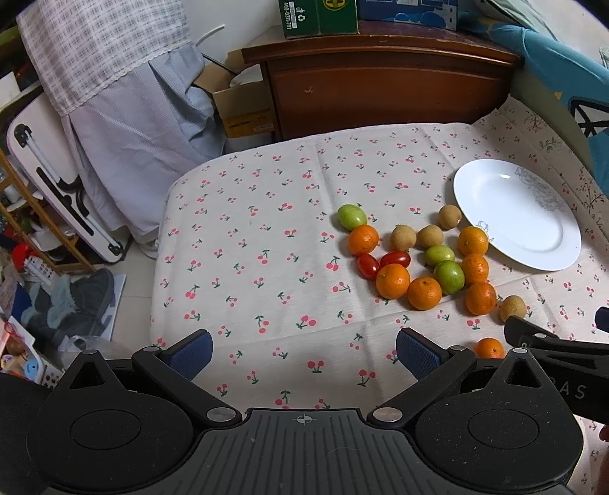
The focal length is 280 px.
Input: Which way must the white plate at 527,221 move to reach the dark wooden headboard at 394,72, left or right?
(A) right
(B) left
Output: B
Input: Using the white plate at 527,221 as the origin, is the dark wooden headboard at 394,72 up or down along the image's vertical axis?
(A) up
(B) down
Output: A
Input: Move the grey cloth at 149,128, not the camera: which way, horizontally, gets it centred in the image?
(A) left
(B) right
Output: B
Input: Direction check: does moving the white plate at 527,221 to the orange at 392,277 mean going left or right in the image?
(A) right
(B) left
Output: B
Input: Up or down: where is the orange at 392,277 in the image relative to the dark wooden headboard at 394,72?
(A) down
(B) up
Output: A
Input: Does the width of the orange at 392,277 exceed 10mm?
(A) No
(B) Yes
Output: B
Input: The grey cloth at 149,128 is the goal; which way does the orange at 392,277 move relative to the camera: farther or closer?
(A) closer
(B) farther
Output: B
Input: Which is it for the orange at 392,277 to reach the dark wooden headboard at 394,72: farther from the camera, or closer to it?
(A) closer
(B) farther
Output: B
